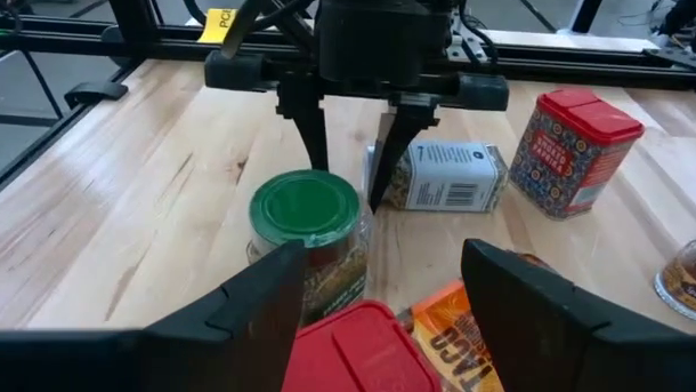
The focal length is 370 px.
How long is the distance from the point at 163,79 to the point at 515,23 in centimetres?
319.2

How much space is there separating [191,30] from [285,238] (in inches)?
19.01

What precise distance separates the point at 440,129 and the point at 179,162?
0.258 m

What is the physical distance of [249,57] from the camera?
0.696ft

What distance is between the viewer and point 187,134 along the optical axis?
1.199 feet

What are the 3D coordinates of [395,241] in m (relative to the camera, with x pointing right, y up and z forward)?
(0.035, -0.034, 0.274)

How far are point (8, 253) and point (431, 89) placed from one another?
1.006 ft

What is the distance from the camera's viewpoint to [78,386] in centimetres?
3.5

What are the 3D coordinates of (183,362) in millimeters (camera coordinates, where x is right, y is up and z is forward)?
(-19, -19, 43)

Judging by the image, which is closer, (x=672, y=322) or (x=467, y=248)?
(x=467, y=248)

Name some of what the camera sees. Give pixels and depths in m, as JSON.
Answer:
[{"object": "bottle", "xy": [444, 176], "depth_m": 0.274}, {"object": "green jar", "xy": [305, 215], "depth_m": 0.144}]

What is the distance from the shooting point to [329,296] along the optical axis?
158 millimetres

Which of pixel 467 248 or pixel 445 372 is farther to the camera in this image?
pixel 445 372

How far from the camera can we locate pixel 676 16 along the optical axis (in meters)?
2.736

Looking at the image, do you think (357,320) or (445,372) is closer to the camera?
(357,320)

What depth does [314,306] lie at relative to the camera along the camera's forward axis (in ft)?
0.513

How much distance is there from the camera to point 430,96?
23.4 cm

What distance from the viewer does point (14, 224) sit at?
0.273m
